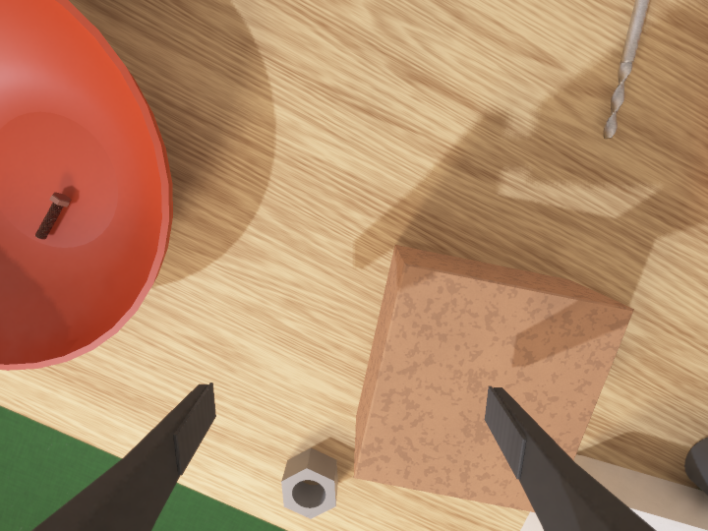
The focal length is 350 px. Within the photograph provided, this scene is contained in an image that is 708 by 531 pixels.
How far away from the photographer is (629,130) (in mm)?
177

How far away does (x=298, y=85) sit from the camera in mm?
177

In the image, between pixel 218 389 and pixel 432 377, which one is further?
pixel 218 389

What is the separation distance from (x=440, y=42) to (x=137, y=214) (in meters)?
0.180

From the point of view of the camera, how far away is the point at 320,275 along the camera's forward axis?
199 millimetres

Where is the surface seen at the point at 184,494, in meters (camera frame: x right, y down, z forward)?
(-0.587, 0.791, 1.212)

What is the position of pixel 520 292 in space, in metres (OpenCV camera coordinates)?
(0.070, 0.011, 0.147)

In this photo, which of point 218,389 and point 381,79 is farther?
point 218,389

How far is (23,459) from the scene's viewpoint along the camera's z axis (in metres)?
1.201

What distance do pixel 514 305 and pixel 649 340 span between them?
11.8cm

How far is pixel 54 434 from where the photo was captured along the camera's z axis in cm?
117.4

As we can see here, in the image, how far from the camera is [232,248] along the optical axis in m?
0.197

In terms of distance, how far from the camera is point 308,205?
19.1cm

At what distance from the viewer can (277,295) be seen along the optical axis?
0.203 m

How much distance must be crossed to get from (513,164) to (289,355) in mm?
165

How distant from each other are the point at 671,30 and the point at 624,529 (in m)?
0.214
